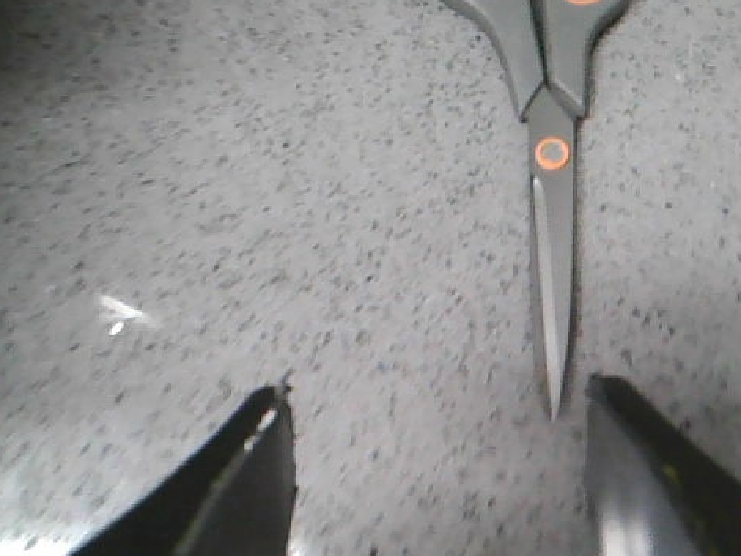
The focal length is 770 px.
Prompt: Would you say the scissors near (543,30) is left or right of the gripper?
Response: Right.

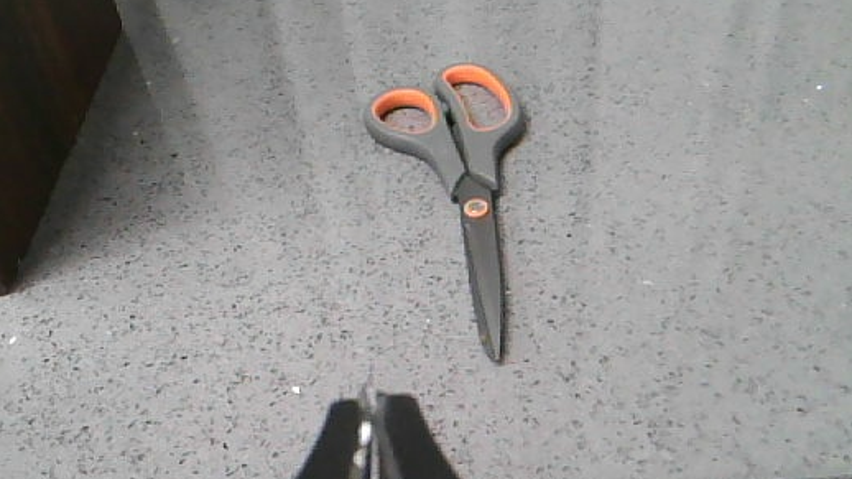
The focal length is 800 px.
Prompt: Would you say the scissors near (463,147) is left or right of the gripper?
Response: Right.

